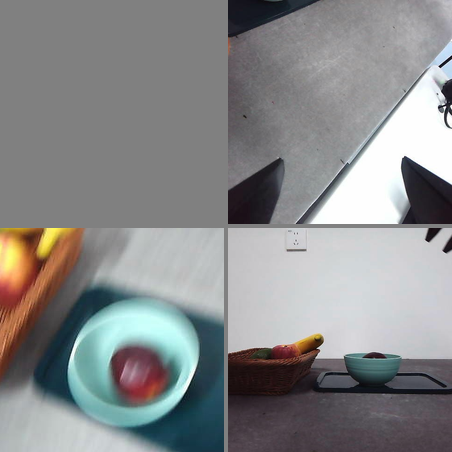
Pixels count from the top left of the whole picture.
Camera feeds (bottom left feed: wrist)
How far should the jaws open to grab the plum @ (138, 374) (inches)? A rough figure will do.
2 inches
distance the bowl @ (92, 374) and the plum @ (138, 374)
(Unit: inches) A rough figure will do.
2 inches
